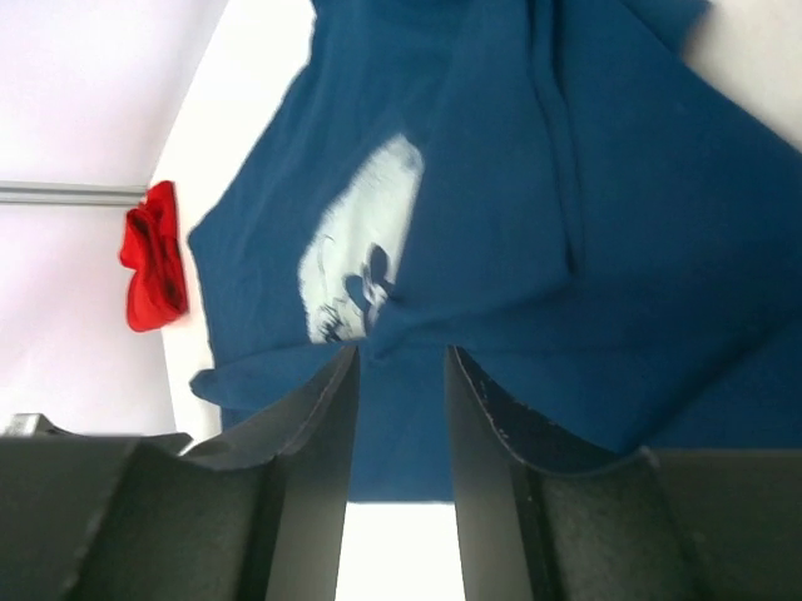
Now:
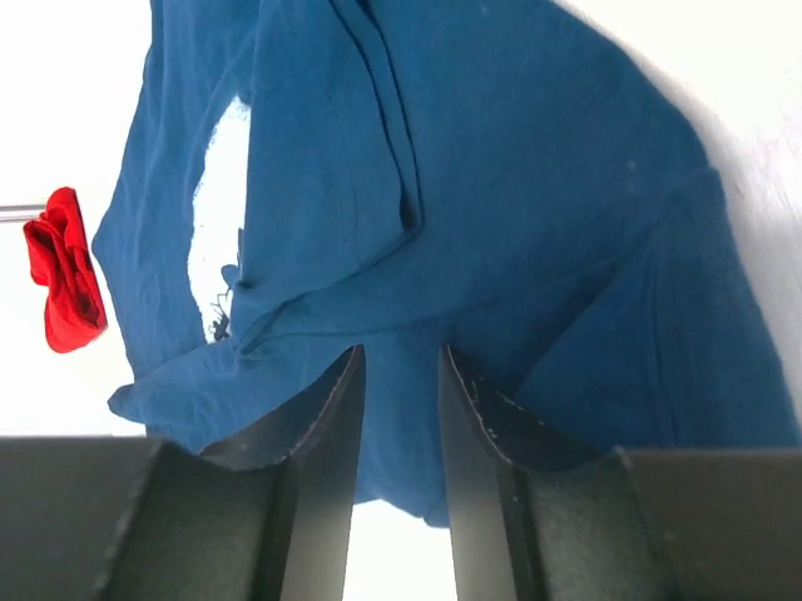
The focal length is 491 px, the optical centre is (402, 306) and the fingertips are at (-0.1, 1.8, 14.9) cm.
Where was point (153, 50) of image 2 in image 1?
[306, 74]
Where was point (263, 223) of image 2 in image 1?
[425, 249]
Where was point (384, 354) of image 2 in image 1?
[523, 373]
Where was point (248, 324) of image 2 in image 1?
[393, 333]
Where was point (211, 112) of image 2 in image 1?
[368, 141]
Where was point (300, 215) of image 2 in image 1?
[460, 248]
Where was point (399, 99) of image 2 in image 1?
[575, 164]
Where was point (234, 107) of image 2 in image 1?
[395, 141]
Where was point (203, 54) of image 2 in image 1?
[367, 91]
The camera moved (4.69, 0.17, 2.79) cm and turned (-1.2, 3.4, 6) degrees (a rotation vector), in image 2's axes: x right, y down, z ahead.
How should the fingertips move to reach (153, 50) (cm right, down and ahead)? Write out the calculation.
In image 1: (306, 74)
Lens distortion: small
Without the rotation = (306, 74) rotated by (1.2, -3.4, -6) degrees = (249, 71)
Parallax in x = 249 - 153 = 96 px
Pixels from centre = 249 - 402 = -153 px
Depth = (focal length * move right - pixels from centre * move ahead) / parallax = (491 * 4.69 - (-153) * 2.79) / 96 = (2302.79 - (-426.87)) / 96 = 2729.66 / 96 = 28.4 cm
Right of the camera ~ -14.6 cm
Down from the camera ~ -15.0 cm
From the fingertips = (right, down, depth) - fingertips = (-14.6, -15.0, 28.4) - (-0.1, 1.8, 14.9) = (-14.5, -16.8, 13.5) cm
Between the fingers? no
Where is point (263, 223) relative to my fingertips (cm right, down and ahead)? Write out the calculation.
In image 1: (425, 249)
Lens distortion: small
Without the rotation = (425, 249) rotated by (1.2, -3.4, -6) degrees = (389, 238)
Parallax in x = 389 - 263 = 126 px
Pixels from centre = 389 - 402 = -13 px
Depth = (focal length * move right - pixels from centre * move ahead) / parallax = (491 * 4.69 - (-13) * 2.79) / 126 = (2302.79 - (-36.27)) / 126 = 2339.06 / 126 = 18.6 cm
Right of the camera = (x - centre x) * depth / focal length = (263 - 402) * 18.6 / 491 = -5.3 cm
Down from the camera = (y - centre y) * depth / focal length = (223 - 306) * 18.6 / 491 = -3.1 cm
From the fingertips = (right, down, depth) - fingertips = (-5.3, -3.1, 18.6) - (-0.1, 1.8, 14.9) = (-5.2, -4.9, 3.7) cm
Between the fingers? no
